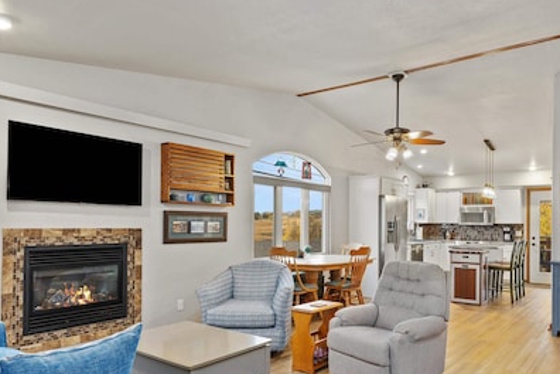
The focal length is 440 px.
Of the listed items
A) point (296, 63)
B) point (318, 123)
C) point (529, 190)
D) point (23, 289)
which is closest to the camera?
point (23, 289)

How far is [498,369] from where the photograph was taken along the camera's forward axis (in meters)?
3.63

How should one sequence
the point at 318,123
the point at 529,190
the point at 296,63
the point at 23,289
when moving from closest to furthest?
the point at 23,289
the point at 296,63
the point at 318,123
the point at 529,190

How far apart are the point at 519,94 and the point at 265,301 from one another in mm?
4062

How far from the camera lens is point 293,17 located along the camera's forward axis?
353cm

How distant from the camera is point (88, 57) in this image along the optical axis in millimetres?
4213

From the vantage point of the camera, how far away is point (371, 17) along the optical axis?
11.6 ft

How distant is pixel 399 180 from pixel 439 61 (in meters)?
4.41

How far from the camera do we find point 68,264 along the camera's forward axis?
4.27 meters

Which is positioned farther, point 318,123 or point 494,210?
point 494,210

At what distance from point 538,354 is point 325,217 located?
13.2ft

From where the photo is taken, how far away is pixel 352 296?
629 centimetres

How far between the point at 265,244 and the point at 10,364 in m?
5.02

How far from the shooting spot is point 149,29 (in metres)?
3.63

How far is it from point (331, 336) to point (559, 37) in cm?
340

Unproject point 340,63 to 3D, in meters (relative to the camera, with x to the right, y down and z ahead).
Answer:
(0.65, -1.29, 4.74)

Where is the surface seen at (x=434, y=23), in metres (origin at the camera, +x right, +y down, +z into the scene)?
(1.29, -1.34, 3.65)

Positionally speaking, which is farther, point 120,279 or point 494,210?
point 494,210

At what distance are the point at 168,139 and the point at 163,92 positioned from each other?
50cm

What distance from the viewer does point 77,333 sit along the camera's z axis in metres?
4.28

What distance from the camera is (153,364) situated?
269cm

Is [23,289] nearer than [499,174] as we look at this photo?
Yes

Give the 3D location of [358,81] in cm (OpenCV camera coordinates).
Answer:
(98, -128, 545)
